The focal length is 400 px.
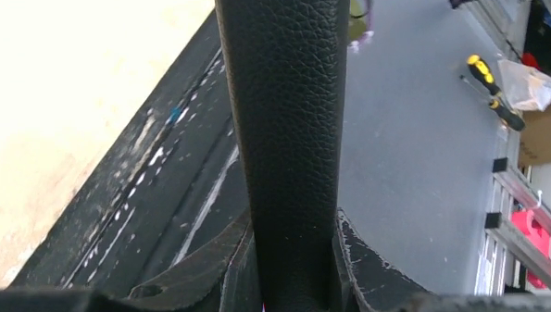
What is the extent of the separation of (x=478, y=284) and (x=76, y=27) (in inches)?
24.86

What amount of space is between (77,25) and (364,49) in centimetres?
35.1

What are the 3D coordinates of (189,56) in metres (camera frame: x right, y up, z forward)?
(-0.082, 0.097, 0.394)

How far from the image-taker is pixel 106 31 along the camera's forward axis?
0.355 meters

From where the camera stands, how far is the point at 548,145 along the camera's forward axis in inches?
91.64

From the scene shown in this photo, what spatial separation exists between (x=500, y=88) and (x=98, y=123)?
0.744 metres

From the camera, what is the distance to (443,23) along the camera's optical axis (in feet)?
2.221

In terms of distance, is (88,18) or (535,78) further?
(535,78)

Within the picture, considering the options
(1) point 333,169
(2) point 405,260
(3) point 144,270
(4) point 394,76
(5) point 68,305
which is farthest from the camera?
(4) point 394,76

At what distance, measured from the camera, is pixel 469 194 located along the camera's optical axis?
0.632 metres

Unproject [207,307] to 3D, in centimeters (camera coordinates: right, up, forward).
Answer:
(-1.0, -2.4, 6.5)

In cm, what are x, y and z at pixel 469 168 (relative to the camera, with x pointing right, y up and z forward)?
(33.2, -2.1, 64.6)

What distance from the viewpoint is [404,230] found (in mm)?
522

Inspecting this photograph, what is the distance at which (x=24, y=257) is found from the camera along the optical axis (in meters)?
0.297

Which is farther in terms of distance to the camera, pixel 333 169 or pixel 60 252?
pixel 60 252

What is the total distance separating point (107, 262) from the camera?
0.322 meters

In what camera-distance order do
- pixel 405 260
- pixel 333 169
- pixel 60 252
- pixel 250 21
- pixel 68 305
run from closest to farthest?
pixel 68 305 < pixel 250 21 < pixel 333 169 < pixel 60 252 < pixel 405 260

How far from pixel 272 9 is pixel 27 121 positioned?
0.300 metres

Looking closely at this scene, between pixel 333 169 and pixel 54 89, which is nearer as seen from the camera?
pixel 333 169

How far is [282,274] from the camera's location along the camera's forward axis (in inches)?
4.51

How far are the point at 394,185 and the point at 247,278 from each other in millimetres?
459

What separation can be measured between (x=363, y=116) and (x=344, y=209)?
0.130 metres

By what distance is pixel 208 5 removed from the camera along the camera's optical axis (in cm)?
41.7
